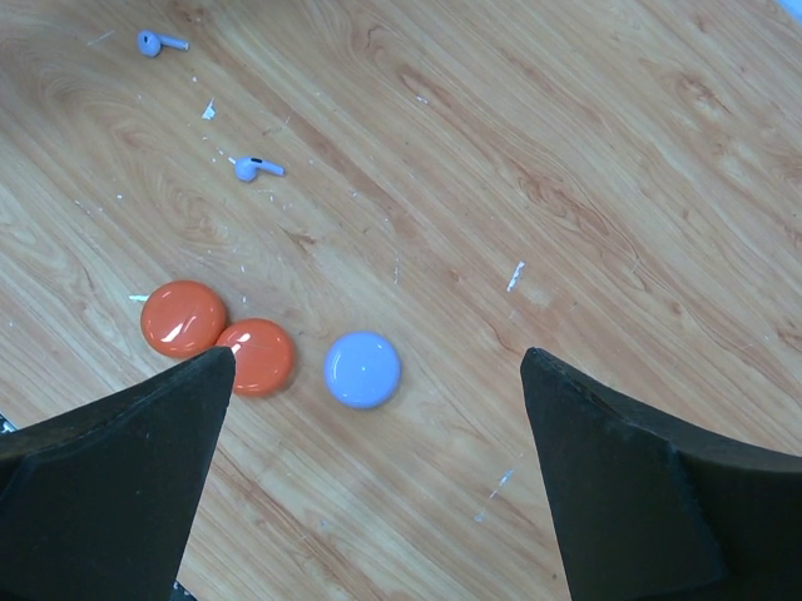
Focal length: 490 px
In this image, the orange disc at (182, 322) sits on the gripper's left.
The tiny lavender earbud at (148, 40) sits 0.326 metres from the gripper's fingertips.
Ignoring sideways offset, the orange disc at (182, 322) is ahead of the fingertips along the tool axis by 0.098 metres.
